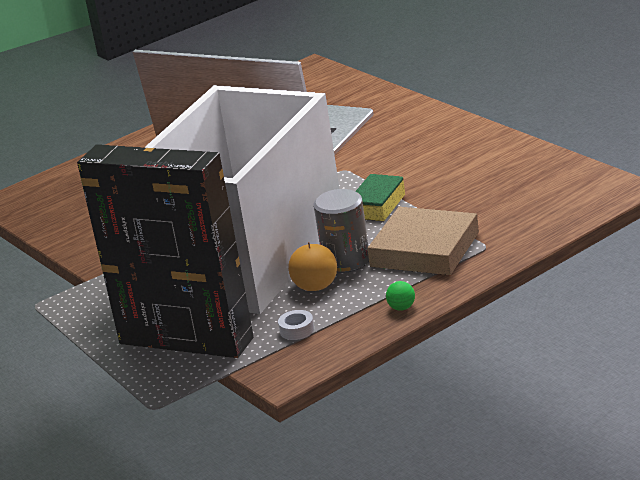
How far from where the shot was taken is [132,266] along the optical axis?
2301 millimetres

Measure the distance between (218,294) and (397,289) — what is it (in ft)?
0.873

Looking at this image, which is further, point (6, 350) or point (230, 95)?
point (6, 350)

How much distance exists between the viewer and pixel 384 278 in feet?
8.038

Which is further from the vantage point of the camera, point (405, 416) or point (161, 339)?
point (405, 416)

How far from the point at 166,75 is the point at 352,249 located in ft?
1.871

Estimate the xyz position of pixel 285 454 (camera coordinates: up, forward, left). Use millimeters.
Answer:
(-432, 3270, 69)

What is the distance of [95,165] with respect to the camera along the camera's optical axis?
7.325 feet

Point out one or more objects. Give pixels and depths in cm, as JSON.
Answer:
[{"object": "box", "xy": [423, 240], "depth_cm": 246.3}]

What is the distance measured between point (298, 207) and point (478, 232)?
285mm

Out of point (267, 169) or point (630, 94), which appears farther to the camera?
point (630, 94)

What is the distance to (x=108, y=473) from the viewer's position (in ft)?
10.810

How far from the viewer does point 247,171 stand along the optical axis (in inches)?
91.77

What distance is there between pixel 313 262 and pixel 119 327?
0.300m

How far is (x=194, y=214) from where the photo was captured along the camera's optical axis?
86.96 inches

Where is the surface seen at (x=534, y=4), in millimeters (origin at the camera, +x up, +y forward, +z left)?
(747, 5156, -680)

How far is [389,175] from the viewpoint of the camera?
2666 mm

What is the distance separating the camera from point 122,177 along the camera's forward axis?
2225 mm
